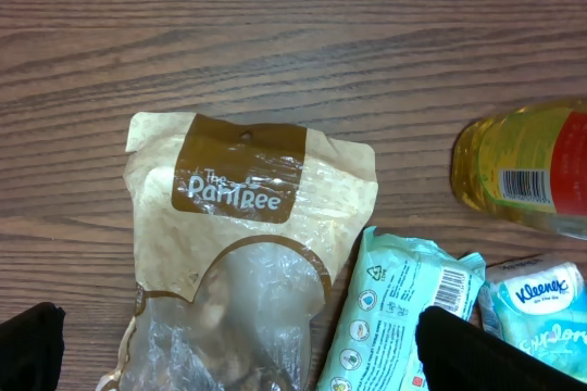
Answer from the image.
You point straight at the bottle at (528, 168) after moving 0.130 meters to the right and 0.014 meters up.
The lateral correction needed for the tissue pack at (541, 310) is to the right.
Distance from the claw tips to the snack bag at (242, 217) is estimated at 0.113 meters.
The distance separating the wipes pack at (399, 315) from the fingertips is 0.154 meters.
